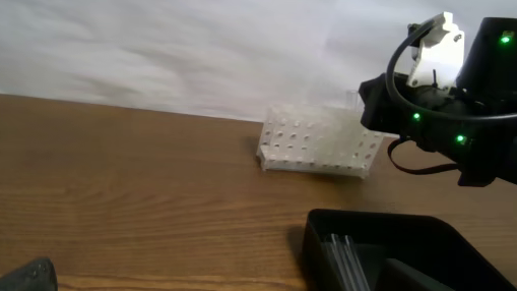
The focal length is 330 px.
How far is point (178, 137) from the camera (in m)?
0.557
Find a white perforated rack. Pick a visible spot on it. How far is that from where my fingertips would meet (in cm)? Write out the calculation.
Where the fingertips would meet: at (214, 279), depth ≈ 9.6 cm
White perforated rack: at (316, 140), depth ≈ 49.0 cm
Forward = object depth − fingertip depth = 49.0 − 9.6 = 39.4 cm
Right of the fingertips ≈ 15.4 cm
Down from the fingertips ≈ -6.0 cm
Straight-line distance = √(forward² + right² + down²) = √(39.4² + 15.4² + (-6.0)²) = 42.7 cm
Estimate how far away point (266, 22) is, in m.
0.574
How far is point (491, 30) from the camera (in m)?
0.277
